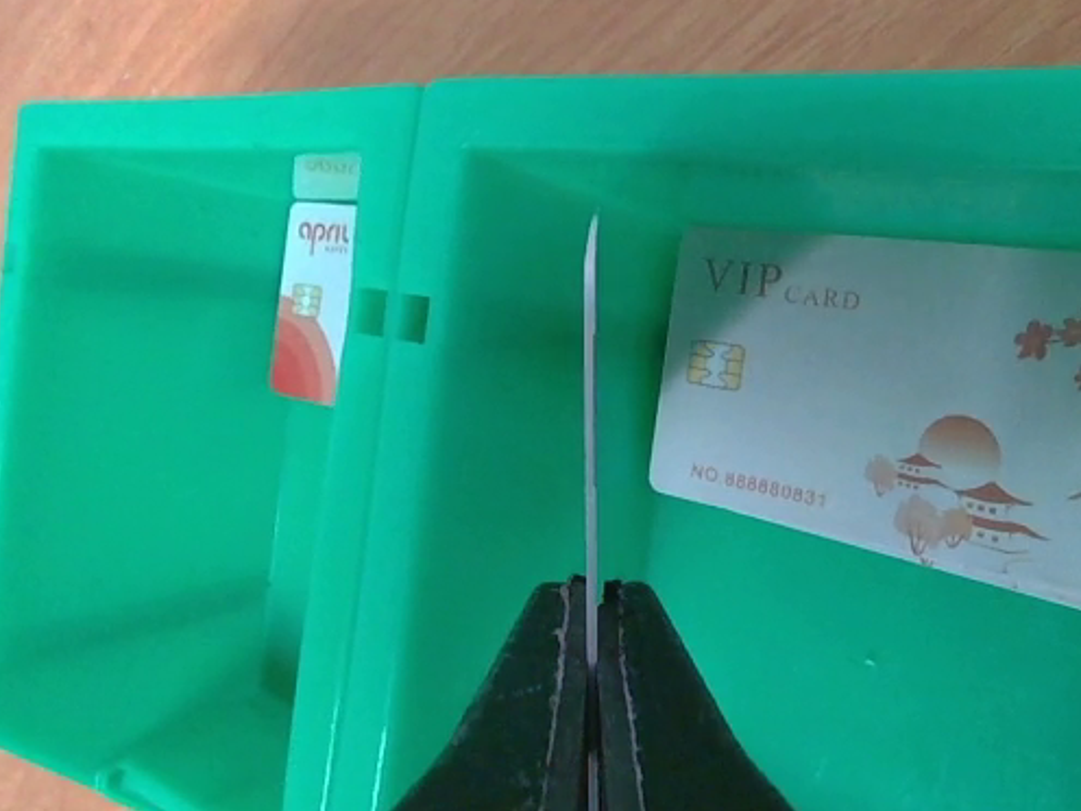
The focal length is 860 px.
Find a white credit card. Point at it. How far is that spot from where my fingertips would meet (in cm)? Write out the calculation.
Where the fingertips would meet: at (591, 629), depth ≈ 9.5 cm
White credit card: at (938, 406), depth ≈ 14.4 cm
Ahead = object depth - fingertip depth = 14.4 - 9.5 = 4.9 cm
Right of the fingertips ≈ 5.9 cm
Down from the fingertips ≈ -2.0 cm
Total distance = √(ahead² + right² + down²) = √(4.9² + 5.9² + (-2.0)²) = 7.9 cm
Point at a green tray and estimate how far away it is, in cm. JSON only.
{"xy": [247, 598], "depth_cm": 24.3}
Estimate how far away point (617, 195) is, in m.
0.140
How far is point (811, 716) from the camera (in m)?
0.167
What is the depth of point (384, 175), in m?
0.129
